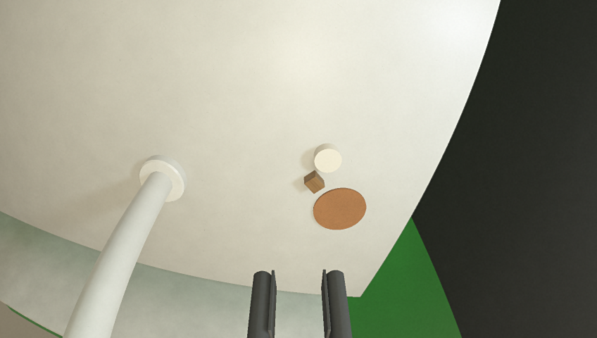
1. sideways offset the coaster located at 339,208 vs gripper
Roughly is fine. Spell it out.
right: eight centimetres
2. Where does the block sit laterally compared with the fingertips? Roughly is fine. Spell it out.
right: three centimetres
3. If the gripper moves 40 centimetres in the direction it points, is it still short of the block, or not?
no
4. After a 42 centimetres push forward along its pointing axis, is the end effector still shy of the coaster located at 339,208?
no
